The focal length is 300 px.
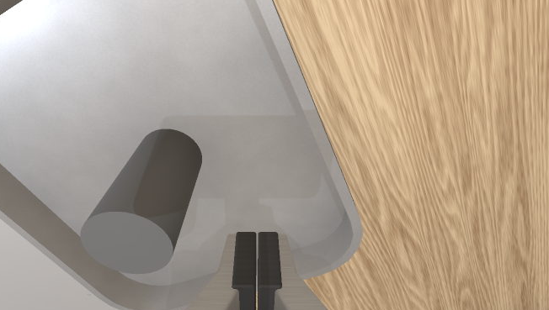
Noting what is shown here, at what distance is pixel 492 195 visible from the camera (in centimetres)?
20.2

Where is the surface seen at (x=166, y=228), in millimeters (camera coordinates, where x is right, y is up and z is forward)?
(-43, -29, 118)

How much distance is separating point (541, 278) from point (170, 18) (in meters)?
0.322

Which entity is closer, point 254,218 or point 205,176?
point 205,176

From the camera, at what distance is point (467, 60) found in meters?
0.153

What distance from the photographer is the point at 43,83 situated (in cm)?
14.9

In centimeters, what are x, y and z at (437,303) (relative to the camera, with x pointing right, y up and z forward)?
(13.7, -12.6, 26.7)

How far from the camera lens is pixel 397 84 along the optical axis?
0.159m

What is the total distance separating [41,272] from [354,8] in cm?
30.0

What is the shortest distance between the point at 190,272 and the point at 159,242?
13.1cm

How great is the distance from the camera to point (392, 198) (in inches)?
7.95

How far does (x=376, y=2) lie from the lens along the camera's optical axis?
137mm

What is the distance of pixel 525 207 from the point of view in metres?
0.208

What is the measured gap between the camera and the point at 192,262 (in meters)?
0.229

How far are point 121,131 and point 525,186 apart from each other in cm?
24.8
